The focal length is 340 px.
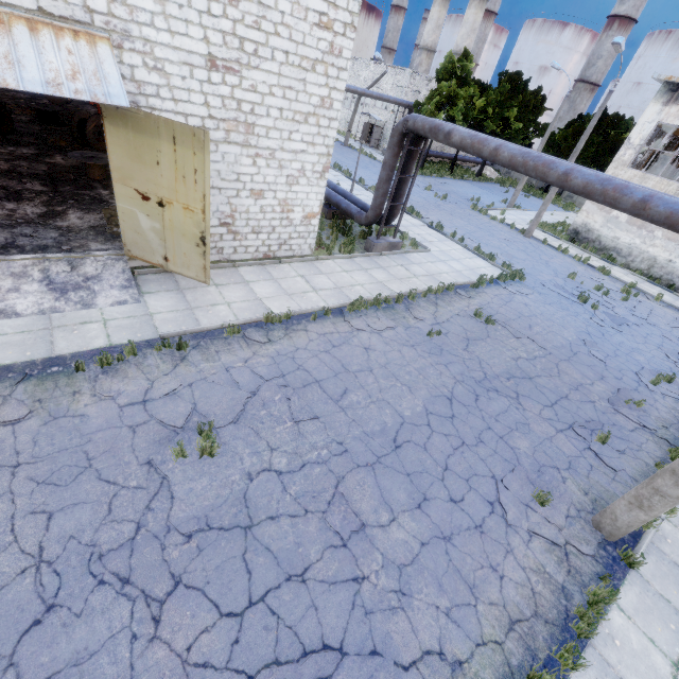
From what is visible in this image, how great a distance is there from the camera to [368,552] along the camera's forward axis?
5488 mm

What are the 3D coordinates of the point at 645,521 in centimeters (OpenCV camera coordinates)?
(552, 328, 612)

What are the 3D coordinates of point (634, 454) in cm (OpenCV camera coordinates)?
(762, 297, 876)

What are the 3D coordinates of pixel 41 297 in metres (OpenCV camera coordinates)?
(-7.15, -1.01, 8.16)

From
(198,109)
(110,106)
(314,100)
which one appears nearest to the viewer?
(110,106)

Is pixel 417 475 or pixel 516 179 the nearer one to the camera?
pixel 417 475

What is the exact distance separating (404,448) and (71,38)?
1057 cm

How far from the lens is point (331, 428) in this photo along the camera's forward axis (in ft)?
23.7

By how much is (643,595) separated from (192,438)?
8.46 meters

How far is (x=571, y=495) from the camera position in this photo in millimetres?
7277

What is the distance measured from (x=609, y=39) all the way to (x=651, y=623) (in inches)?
4220

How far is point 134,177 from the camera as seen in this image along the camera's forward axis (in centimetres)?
841

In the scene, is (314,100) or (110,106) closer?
(110,106)

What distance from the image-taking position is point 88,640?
4.03m

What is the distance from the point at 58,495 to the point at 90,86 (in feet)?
24.1

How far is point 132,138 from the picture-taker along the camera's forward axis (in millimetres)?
7871

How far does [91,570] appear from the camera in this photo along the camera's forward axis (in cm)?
453

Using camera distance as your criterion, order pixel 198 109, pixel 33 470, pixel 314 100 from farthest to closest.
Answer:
1. pixel 314 100
2. pixel 198 109
3. pixel 33 470

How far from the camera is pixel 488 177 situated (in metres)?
42.0

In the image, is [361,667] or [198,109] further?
[198,109]

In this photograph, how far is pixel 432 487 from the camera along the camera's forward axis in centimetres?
667

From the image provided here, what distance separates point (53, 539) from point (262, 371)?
14.5 ft

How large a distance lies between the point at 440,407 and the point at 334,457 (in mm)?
3232
